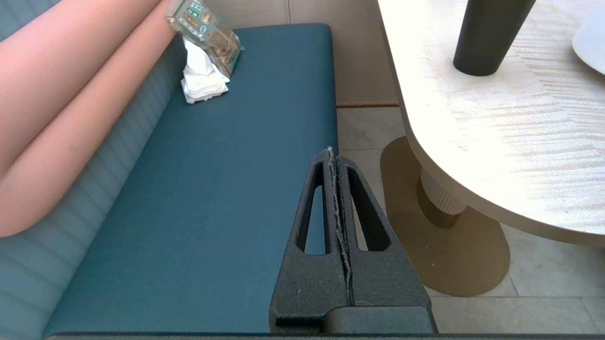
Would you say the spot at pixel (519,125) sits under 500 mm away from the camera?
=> yes
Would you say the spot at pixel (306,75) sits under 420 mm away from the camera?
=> no
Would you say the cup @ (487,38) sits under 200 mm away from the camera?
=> no
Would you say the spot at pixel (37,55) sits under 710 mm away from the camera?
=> yes
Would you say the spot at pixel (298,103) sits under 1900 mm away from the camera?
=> yes
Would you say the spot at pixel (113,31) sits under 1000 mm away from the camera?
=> yes
